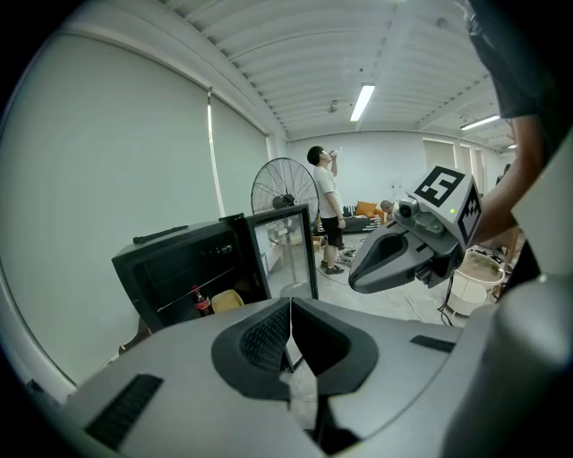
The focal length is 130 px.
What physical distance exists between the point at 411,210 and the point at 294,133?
4.454 meters

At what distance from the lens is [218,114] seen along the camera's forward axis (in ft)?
4.556

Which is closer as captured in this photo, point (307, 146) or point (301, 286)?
point (301, 286)

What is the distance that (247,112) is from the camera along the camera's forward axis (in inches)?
76.25

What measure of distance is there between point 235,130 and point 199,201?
140.6 cm

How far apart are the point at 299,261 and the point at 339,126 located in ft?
13.694

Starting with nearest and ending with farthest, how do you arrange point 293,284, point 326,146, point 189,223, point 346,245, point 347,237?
point 293,284 < point 189,223 < point 346,245 < point 347,237 < point 326,146

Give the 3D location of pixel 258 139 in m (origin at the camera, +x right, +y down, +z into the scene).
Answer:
(-0.639, -1.881, 2.486)

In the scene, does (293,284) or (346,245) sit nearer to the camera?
(293,284)

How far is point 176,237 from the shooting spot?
30.1 cm

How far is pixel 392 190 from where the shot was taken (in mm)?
3184

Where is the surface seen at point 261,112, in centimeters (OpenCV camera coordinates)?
(-54.8, -239.3, 220.5)

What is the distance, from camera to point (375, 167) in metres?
3.215

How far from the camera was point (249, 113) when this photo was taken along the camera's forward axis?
1982 millimetres

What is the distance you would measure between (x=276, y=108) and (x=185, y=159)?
2582 mm

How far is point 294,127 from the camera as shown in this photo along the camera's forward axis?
3.314 metres

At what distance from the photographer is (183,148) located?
3.241 feet
